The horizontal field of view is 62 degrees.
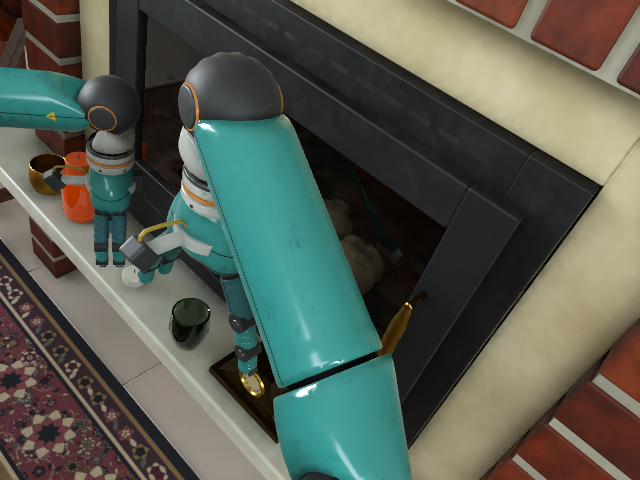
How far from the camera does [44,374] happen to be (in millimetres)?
1128

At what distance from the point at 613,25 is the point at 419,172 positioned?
8.08 inches

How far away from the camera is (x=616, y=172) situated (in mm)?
431

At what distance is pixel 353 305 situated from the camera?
0.33 metres

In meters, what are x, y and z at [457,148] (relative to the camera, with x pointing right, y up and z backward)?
(0.128, 0.085, -0.500)

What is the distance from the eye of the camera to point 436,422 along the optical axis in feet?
2.22

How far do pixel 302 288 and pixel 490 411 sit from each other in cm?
39.2

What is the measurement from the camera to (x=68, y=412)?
1.08 meters

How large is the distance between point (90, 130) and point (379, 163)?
2.276 feet

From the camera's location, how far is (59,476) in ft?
3.25

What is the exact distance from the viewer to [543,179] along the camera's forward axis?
45.7 centimetres

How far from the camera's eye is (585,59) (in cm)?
36.2

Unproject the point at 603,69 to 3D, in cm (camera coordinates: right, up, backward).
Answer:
(19.0, 11.4, -36.0)

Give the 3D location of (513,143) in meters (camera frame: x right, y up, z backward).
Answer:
(0.168, 0.084, -0.467)

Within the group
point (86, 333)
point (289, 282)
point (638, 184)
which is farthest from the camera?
point (86, 333)

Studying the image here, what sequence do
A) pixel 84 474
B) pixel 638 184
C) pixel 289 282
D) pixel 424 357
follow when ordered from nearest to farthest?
1. pixel 289 282
2. pixel 638 184
3. pixel 424 357
4. pixel 84 474

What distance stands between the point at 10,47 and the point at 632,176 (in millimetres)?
1261

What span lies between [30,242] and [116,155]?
0.86m

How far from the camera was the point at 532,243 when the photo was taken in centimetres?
48.6

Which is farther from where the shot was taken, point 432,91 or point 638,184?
point 432,91

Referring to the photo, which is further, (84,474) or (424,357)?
(84,474)

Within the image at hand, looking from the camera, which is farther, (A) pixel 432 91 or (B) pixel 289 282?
(A) pixel 432 91

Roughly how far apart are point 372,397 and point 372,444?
0.03 meters
